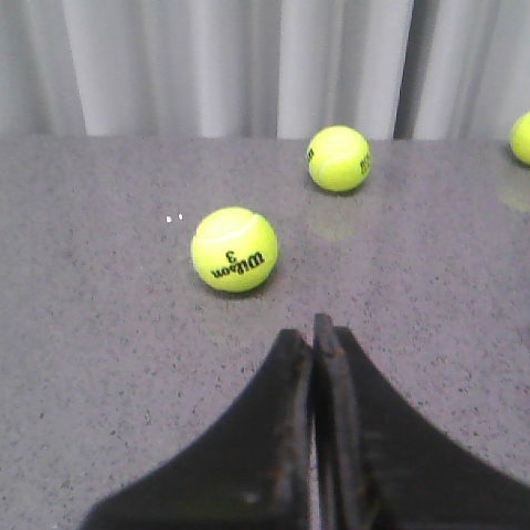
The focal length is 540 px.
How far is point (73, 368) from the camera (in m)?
0.38
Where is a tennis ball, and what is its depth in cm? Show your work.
Pixel: (235, 243)
Edges: (191, 249), (277, 249)
Span in pixels = 277 − 191 = 86 px
Physical span ≈ 6.6 cm
Depth = focal length × physical span / span in pixels = 540 × 6.6 / 86 = 41.4 cm
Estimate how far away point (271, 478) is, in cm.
6.4
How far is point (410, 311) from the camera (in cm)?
43.3
